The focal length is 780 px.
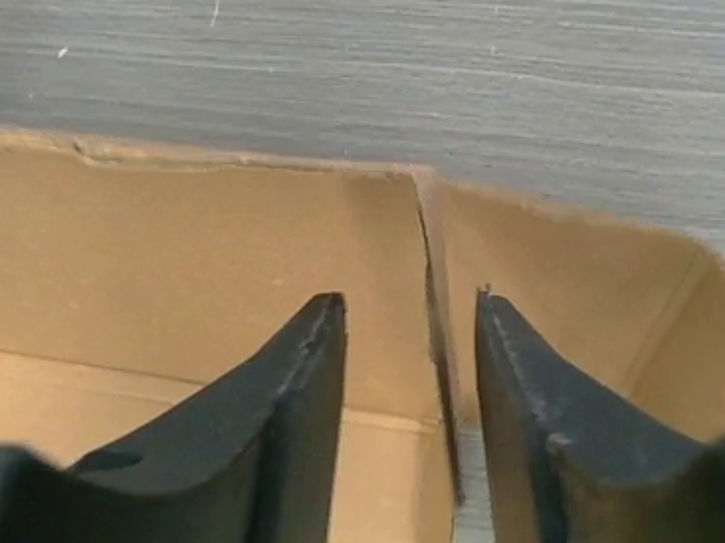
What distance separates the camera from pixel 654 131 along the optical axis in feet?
1.174

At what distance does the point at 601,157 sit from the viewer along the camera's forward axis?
358 mm

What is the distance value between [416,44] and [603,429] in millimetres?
328

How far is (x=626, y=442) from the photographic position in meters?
0.077

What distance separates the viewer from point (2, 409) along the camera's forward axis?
0.366 m

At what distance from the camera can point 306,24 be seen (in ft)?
1.291

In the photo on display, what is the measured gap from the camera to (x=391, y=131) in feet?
1.227

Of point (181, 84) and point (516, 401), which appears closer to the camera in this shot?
point (516, 401)

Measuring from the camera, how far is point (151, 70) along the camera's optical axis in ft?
1.305

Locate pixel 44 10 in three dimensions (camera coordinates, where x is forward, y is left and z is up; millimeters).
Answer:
(414, 169, 139)

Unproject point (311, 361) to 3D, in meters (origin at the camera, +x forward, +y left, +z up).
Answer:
(0.109, 0.007, -0.012)

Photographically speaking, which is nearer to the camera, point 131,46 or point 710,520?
point 710,520

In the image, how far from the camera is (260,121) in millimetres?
384

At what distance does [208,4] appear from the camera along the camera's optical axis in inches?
15.85

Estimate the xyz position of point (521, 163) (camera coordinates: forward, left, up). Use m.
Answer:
(0.363, -0.076, 0.051)

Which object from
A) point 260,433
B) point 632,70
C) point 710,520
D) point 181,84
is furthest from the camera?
point 181,84

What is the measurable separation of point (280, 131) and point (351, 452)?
15.5cm

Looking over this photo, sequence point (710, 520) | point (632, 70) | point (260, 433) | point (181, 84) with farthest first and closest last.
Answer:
point (181, 84), point (632, 70), point (260, 433), point (710, 520)

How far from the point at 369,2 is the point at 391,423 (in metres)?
0.209

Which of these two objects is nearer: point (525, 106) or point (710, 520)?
point (710, 520)

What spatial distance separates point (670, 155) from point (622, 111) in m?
0.031

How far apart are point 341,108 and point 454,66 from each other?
0.060m

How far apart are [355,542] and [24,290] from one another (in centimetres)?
16.6
